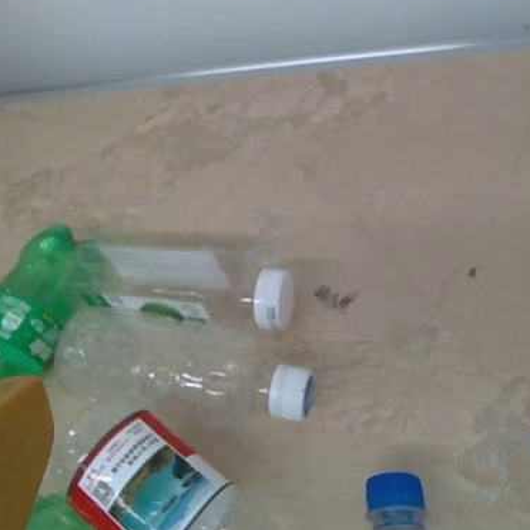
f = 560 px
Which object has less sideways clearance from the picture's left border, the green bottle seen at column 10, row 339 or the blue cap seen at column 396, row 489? the green bottle
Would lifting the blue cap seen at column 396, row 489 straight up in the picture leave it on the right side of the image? yes
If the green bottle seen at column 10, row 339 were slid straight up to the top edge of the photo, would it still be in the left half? yes
